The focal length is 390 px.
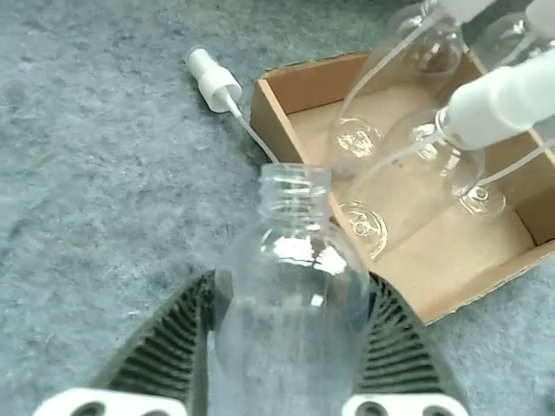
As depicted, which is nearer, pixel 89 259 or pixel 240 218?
pixel 89 259

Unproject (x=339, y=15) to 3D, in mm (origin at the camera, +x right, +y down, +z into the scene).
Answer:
(43, -160, 324)

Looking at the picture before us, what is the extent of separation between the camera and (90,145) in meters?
0.22

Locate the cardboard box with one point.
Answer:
(276, 99)

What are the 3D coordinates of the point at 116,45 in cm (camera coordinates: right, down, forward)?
(-11.2, -10.7, 25.8)

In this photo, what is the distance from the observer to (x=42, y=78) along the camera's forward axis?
0.768ft

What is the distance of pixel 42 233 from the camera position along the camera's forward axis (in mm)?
195

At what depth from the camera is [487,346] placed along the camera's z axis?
222 mm

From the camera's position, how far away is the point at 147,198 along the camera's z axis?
21.5 centimetres

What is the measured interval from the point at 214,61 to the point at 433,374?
0.732 feet

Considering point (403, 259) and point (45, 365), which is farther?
point (403, 259)

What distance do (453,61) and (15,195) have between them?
0.23 m

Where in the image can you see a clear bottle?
(290, 295)

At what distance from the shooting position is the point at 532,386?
0.22 metres

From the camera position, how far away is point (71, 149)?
0.714ft

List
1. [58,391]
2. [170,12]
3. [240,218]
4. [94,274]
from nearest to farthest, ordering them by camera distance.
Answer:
[58,391]
[94,274]
[240,218]
[170,12]

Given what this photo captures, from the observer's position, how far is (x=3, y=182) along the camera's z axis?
20.1 cm

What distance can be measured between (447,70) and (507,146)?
98 millimetres

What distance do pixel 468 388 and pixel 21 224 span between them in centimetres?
24.5
